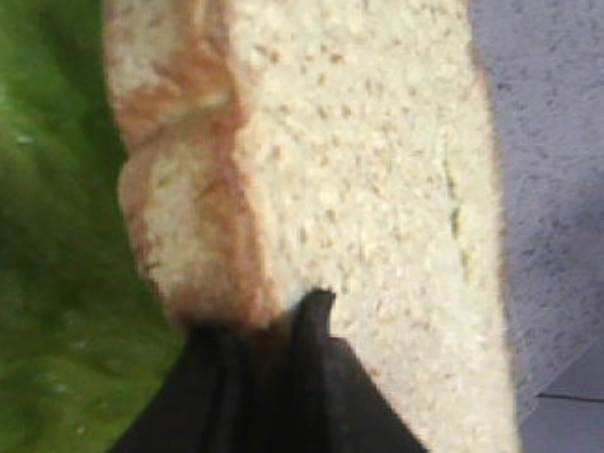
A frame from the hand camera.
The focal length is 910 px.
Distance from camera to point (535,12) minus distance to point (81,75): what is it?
18.6 cm
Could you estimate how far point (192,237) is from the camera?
11.6 cm
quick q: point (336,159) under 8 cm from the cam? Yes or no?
No
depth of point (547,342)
34.7 cm
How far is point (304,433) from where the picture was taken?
10.2 cm
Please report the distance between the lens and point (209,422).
9.4 cm
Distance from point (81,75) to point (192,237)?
6.9 cm
